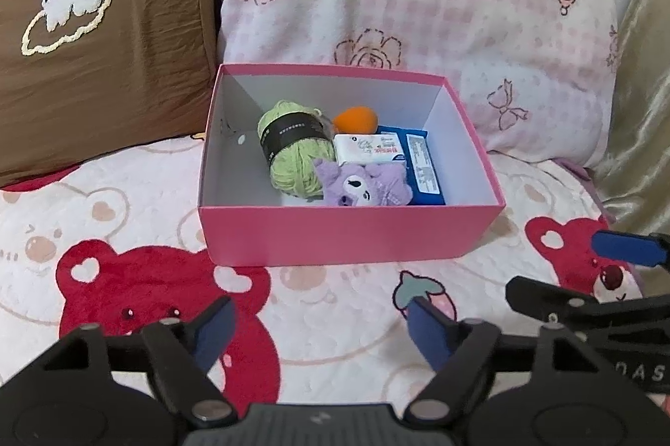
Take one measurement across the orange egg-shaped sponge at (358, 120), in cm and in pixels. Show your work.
Real span ~ 5.5 cm
Edge pixels: (332, 120), (377, 120)
Span in the image = 377 - 332 = 45 px
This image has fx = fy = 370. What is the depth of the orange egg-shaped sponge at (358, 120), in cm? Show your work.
Distance from the camera = focal length * real span / span in the image = 370 * 5.5 / 45 = 45.2 cm
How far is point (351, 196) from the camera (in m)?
0.385
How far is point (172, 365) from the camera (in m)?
0.075
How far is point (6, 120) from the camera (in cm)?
35.0
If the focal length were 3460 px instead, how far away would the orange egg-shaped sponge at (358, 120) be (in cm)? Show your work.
Distance from the camera = focal length * real span / span in the image = 3460 * 5.5 / 45 = 422.9 cm
